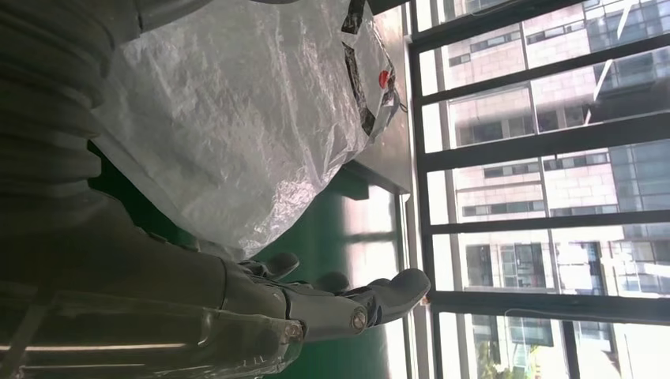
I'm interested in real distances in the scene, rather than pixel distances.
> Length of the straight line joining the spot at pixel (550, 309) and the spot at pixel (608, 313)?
~1.0 ft
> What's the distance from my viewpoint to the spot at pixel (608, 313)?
~6.2 ft
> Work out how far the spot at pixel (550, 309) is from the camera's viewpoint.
~6.5 ft
